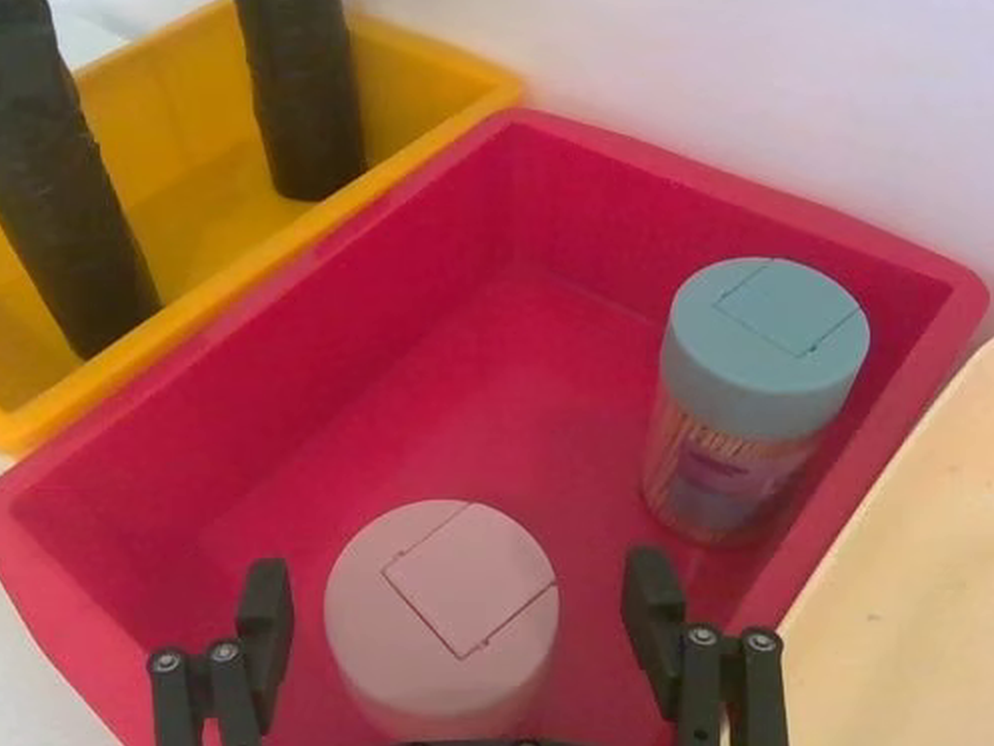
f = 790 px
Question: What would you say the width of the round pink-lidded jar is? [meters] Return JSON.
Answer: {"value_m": 0.049}

